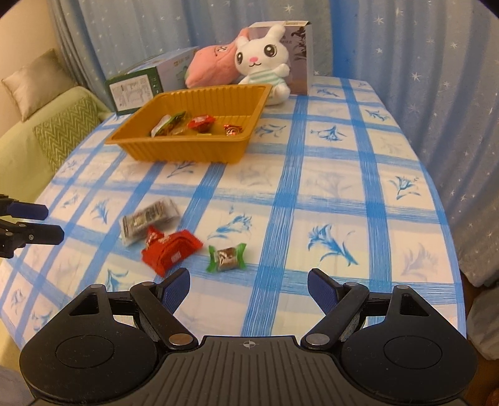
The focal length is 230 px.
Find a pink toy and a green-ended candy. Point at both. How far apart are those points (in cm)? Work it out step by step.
Pink toy: at (212, 70), depth: about 50.4 cm
Green-ended candy: at (226, 256), depth: about 24.4 cm
Gap in the image plane: about 41.5 cm
Depth gap = 50.4 - 24.4 = 26.0 cm
Total distance = sqrt(gap in the image plane^2 + depth gap^2) = sqrt(41.5^2 + 26.0^2) = 49.0 cm
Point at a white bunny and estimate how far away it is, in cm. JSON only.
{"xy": [264, 59], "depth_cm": 39.8}
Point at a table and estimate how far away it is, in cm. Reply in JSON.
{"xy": [327, 187], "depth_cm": 30.7}
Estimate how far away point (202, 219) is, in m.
0.300
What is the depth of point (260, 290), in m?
0.230
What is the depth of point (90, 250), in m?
0.289
